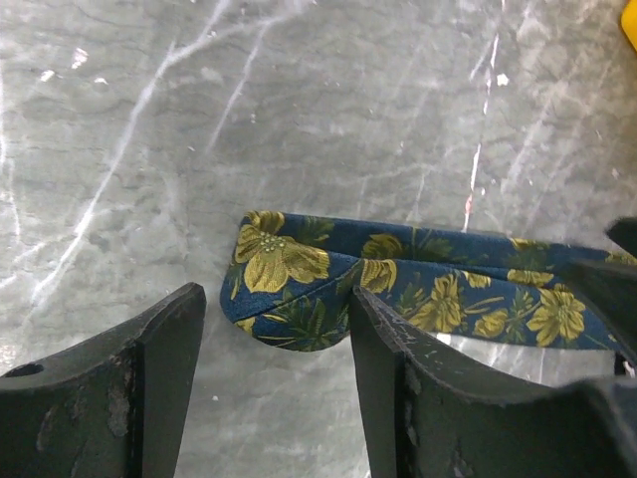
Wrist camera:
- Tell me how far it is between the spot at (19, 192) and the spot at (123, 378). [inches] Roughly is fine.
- Around 4in
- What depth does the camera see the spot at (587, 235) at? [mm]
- Around 281mm
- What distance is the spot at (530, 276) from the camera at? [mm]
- Around 251mm
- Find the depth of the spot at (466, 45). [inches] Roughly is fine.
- Around 9in
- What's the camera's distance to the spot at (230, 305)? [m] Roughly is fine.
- Around 0.15m
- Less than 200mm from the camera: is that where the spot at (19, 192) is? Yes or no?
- Yes
